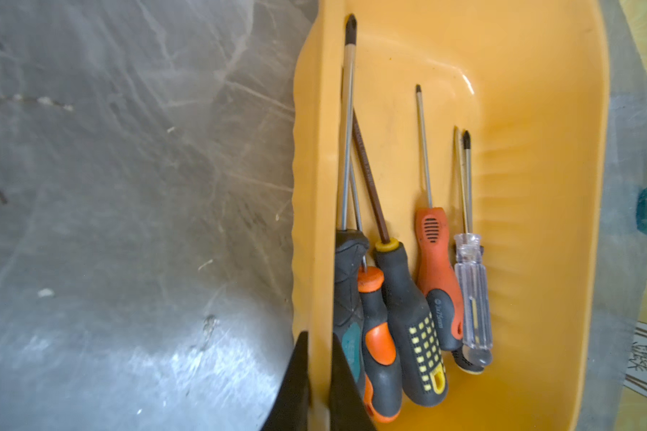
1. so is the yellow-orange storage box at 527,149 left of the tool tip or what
No.
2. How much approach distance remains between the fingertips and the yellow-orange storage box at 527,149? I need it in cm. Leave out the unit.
9.0
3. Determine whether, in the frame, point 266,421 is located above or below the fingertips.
Below.
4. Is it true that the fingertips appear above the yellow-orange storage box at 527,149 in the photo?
No.
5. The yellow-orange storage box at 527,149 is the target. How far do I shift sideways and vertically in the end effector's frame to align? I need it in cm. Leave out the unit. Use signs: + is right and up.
[13.5, 5.1]
